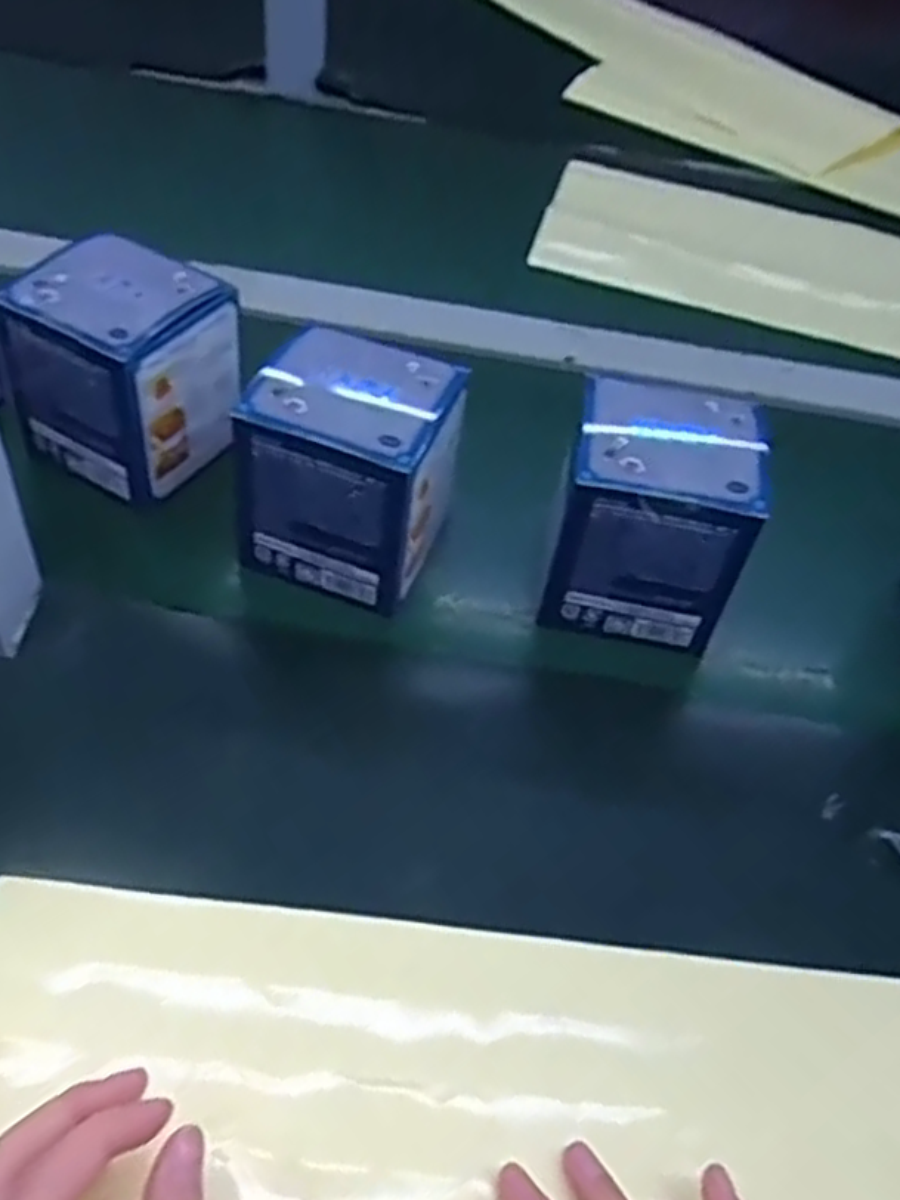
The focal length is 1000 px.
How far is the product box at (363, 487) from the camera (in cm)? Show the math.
Edge pixels: (378, 341), (304, 587)
Actual size ≈ 12.0 cm
Apparent size = √((378 - 304)² + (587 - 341)²) = 257 px
Depth = focal length · actual size / apparent size = 1000 · 12.0 / 257 = 46.7 cm
